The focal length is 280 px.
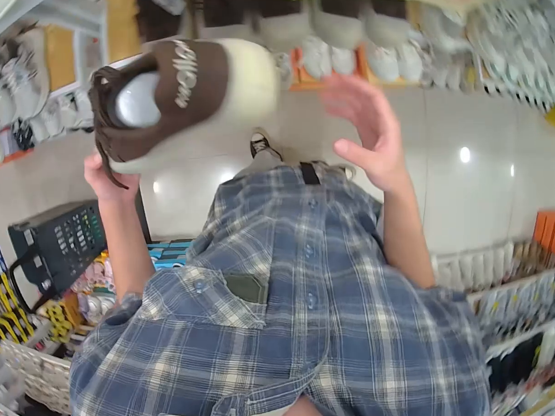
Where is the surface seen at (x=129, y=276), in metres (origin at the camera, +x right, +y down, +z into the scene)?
(-0.222, 0.105, 0.373)

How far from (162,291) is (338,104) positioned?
0.30 metres

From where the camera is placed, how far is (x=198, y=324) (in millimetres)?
218

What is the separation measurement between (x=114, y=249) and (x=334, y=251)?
313 millimetres

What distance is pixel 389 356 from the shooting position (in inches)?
7.87

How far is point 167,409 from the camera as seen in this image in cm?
15.8

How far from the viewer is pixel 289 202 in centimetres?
36.5

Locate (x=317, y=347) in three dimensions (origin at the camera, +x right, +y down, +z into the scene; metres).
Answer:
(0.033, 0.107, 0.197)

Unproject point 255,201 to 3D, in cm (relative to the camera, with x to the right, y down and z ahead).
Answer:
(-3.4, -1.0, 42.5)

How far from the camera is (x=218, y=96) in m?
0.19

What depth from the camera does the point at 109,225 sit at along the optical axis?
0.35 m

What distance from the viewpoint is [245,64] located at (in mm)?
187

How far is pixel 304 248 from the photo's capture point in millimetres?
313

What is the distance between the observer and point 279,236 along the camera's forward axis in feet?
1.01
